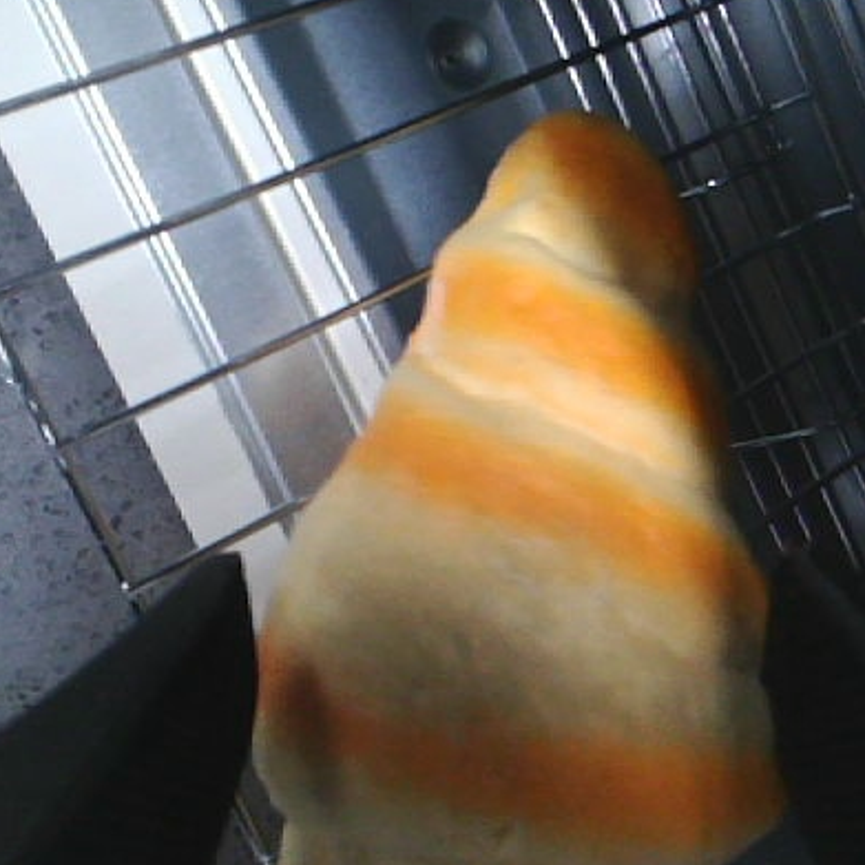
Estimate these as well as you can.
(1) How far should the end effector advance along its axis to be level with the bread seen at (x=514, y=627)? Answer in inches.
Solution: about 0.7 in
